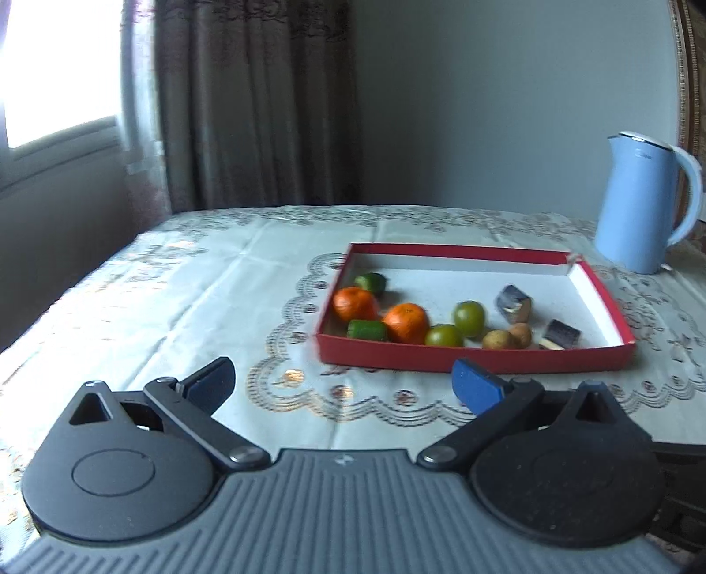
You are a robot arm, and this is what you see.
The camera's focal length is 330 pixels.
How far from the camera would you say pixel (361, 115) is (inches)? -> ~48.7 inches
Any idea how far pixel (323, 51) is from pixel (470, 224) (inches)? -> ~36.5 inches
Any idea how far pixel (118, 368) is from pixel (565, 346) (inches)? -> ~17.1 inches
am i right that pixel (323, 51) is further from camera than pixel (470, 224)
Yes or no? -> yes
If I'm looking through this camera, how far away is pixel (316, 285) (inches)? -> ~16.0 inches
